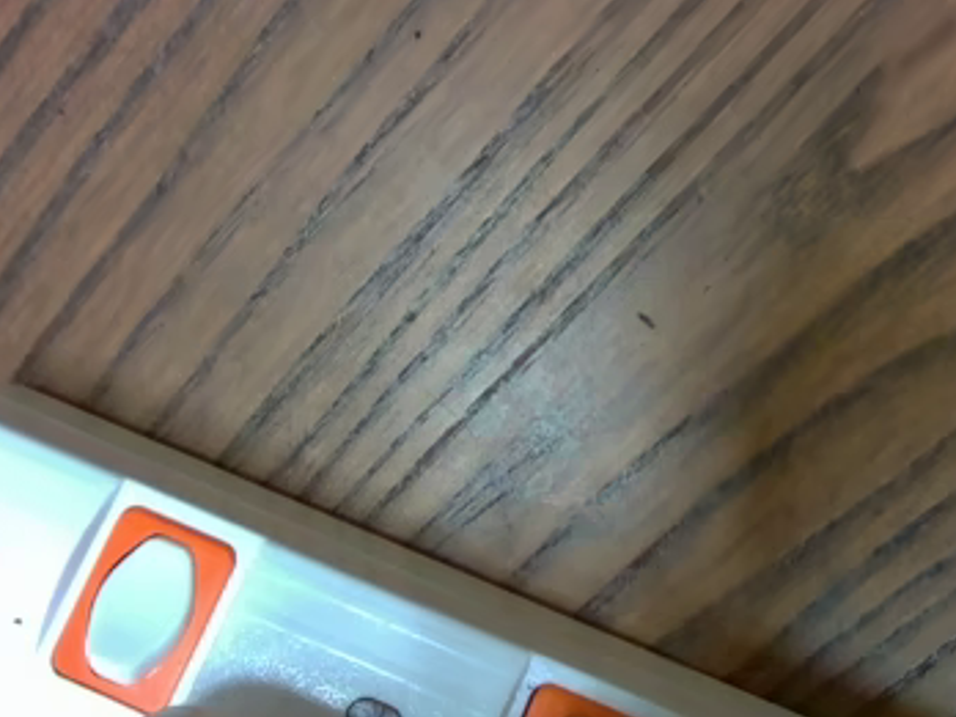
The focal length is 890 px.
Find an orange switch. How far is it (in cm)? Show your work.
Position in the image: (160, 575)
Edge pixels: (103, 694), (183, 526)
Size in pixels = √((183 - 103)² + (694 - 526)²) = 186 px
Real size ≈ 2.2 cm
Distance = focal length · real size / size in pixels = 890 · 2.2 / 186 = 10.5 cm
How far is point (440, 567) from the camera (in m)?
0.12
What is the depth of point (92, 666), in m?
0.11
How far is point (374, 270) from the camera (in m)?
0.12
